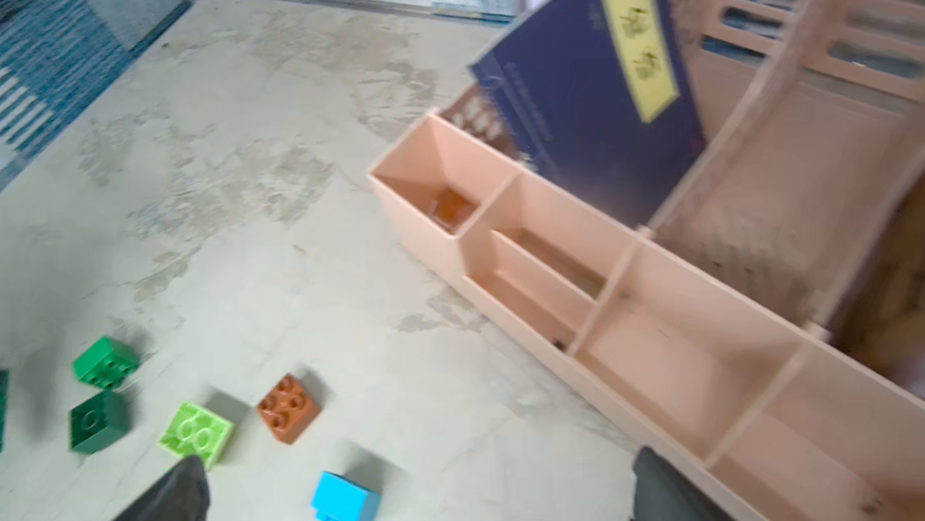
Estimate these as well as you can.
- Euclidean distance to the blue brick located at [346, 506] from fingertips: 0.195 m
- tool tip to the peach file rack located at [905, 514]: 0.279 m
- the teal lego brick located at [97, 418] lateral offset: left: 0.247 m
- the teal lego brick located at [97, 418] depth estimate: 0.335 m
